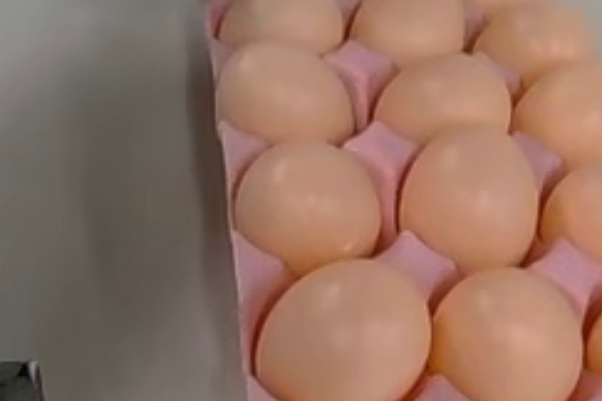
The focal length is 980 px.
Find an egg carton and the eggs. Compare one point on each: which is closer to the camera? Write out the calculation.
Egg carton: pixel (253, 370), depth ≈ 25.2 cm
Eggs: pixel (471, 199), depth ≈ 28.5 cm
Comparison: 25.2 < 28.5
Answer: egg carton
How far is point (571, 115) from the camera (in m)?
0.323
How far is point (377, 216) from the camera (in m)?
0.285
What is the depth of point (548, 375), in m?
0.253
